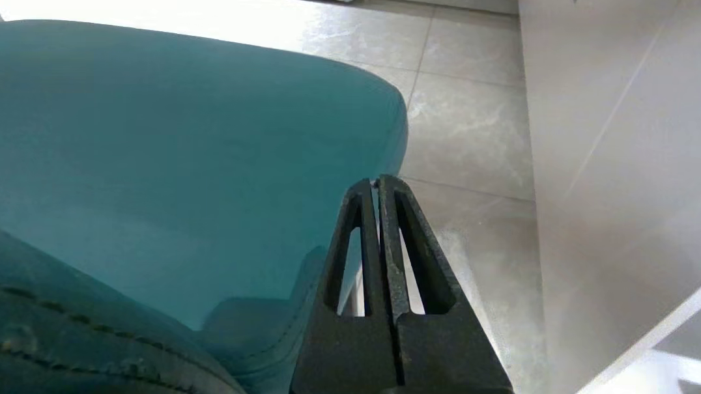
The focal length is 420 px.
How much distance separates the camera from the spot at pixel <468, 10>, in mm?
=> 1792 mm
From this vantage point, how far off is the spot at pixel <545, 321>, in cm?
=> 83.8 cm
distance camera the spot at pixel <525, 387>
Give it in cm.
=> 74.5 cm
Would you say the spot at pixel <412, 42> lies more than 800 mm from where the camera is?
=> yes
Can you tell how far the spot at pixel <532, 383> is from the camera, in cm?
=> 74.7 cm
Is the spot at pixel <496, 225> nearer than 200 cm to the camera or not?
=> yes
